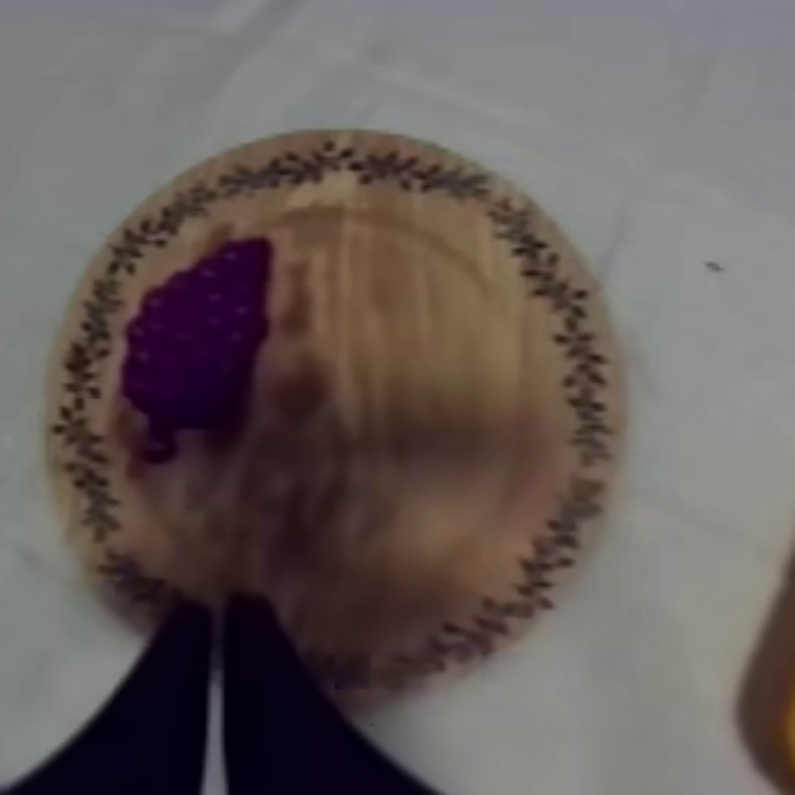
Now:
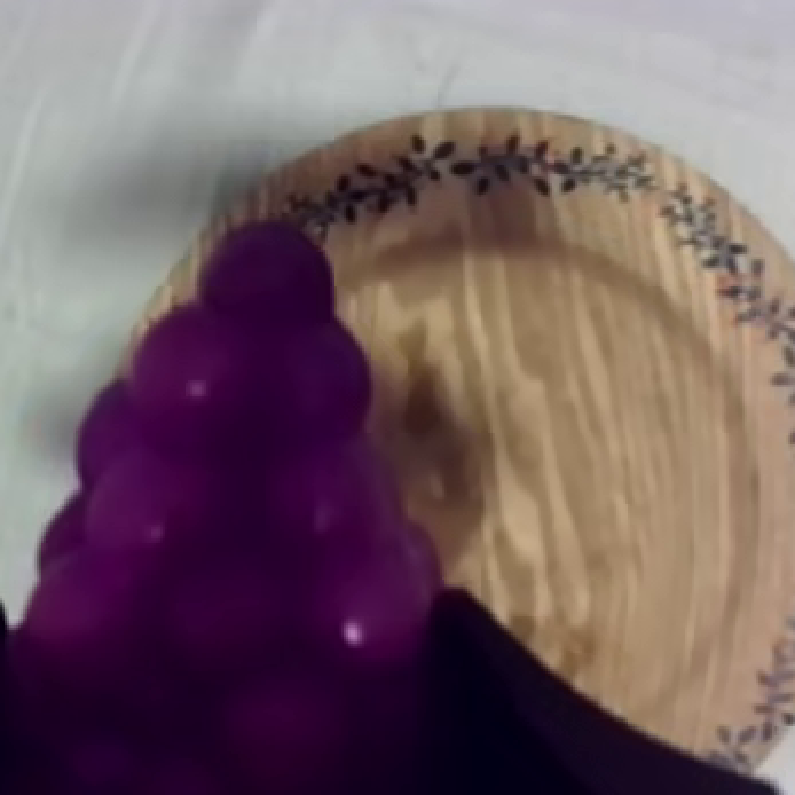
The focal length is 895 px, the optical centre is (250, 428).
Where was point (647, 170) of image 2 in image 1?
[482, 186]
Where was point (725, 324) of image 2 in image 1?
[522, 294]
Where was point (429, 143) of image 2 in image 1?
[337, 147]
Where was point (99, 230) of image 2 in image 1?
[104, 178]
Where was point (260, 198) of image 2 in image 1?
[217, 163]
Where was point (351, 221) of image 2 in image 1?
[274, 188]
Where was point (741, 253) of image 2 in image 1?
[542, 248]
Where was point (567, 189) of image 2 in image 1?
[423, 190]
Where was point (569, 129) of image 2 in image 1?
[432, 152]
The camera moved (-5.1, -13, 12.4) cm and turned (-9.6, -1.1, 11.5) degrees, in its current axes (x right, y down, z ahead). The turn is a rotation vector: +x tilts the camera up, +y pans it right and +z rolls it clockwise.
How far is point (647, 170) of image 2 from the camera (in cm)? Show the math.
Match in image 1: (482, 186)
Lens distortion: too large to triangulate
Depth ≈ 29.7 cm
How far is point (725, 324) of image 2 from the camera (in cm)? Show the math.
Match in image 1: (522, 294)
Lens distortion: too large to triangulate
Depth ≈ 29.5 cm
